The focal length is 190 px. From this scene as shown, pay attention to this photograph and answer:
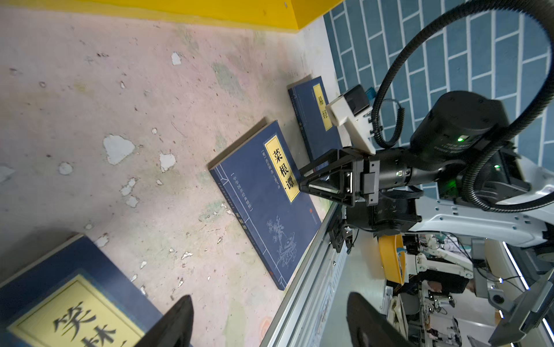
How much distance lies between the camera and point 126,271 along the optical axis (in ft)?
0.466

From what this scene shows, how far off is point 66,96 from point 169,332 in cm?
15.2

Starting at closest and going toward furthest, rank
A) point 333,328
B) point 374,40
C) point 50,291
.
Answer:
point 50,291
point 333,328
point 374,40

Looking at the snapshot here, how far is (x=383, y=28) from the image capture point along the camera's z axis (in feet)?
1.773

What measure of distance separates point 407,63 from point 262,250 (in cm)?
64.0

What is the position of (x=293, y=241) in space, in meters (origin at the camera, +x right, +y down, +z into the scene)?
(0.037, 0.074, 0.295)

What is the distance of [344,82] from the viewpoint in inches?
25.49

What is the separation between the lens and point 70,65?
0.129 metres

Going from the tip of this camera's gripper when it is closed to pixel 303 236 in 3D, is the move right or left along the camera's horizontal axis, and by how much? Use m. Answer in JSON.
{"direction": "right", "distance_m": 0.055}

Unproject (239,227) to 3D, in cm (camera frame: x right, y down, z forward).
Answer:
(-3.5, 4.2, 23.0)

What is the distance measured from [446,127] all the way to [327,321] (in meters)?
0.363

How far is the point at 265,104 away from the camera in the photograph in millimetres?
292

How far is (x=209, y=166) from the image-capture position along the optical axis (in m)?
0.205

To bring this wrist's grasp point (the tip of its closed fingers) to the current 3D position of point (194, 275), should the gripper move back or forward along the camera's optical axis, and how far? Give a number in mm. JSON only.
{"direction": "forward", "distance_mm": 88}

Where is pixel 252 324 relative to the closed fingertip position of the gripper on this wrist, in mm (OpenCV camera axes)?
(-19, 99, 139)

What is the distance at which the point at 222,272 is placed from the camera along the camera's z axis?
0.206 m

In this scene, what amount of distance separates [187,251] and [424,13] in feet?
2.387

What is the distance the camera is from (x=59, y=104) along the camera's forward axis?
123 mm

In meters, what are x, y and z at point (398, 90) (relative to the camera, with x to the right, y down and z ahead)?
(0.389, -0.279, 0.583)

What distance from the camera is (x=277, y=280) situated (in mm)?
264

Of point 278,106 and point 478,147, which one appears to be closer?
point 478,147

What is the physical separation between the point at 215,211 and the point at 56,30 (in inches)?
6.46

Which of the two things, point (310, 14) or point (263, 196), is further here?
point (310, 14)

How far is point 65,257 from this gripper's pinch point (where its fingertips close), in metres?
0.112

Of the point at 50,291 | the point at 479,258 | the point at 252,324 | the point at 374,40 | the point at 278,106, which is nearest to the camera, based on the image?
the point at 50,291

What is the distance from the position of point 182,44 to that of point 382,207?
0.407 meters

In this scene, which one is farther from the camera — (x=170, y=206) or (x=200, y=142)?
(x=200, y=142)
